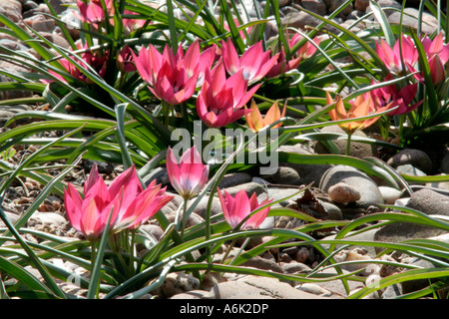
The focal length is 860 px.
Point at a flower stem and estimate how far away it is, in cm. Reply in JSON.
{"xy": [93, 266], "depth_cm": 70.4}
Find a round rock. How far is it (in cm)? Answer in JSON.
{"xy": [354, 182], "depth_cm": 101.8}
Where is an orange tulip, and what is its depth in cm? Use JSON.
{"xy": [354, 113], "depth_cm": 101.9}
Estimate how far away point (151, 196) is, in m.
0.709
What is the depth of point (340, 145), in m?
1.129
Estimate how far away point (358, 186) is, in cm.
101.3
